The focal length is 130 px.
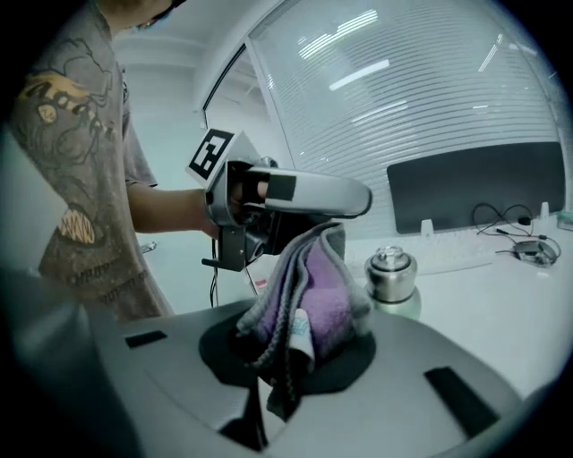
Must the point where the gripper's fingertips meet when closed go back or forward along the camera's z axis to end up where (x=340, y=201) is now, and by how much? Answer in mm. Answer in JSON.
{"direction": "back", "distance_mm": 20}

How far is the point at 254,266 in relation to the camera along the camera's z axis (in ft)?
5.05

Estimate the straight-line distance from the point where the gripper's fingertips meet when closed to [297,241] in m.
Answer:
0.04

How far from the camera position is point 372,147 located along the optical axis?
0.40 m

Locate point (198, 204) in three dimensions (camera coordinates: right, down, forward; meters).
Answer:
(-0.117, -0.031, 0.156)

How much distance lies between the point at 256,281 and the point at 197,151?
1594 mm

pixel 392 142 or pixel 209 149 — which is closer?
pixel 209 149

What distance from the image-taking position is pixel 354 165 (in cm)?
46.5

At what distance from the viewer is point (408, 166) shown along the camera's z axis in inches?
12.69

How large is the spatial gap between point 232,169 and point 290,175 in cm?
5.2

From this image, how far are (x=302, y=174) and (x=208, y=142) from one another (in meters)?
0.11

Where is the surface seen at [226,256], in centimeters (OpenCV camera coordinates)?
(-6.5, 3.0, 13.4)

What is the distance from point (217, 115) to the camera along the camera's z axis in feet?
4.10

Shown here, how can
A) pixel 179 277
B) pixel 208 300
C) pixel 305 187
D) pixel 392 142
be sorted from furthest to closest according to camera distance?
pixel 208 300 > pixel 179 277 > pixel 392 142 > pixel 305 187

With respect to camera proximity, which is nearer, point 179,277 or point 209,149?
point 209,149

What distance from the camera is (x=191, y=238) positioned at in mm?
1052

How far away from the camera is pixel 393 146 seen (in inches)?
14.06

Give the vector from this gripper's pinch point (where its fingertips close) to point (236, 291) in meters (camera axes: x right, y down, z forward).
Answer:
(-0.534, 0.609, 1.183)

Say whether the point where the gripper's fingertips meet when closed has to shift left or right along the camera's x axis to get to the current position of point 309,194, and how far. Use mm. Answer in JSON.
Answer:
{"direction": "right", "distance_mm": 21}

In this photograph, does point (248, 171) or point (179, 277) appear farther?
point (179, 277)

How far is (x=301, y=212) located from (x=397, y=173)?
460 millimetres

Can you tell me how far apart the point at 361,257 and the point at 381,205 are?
0.713 ft

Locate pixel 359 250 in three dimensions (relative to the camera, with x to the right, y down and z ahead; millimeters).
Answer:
(253, 79, 449)

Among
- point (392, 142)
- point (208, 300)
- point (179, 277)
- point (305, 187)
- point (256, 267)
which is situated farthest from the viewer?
point (256, 267)

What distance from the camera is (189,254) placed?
40.42 inches

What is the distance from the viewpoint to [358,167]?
1.504ft

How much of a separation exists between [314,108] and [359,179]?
14.68 inches
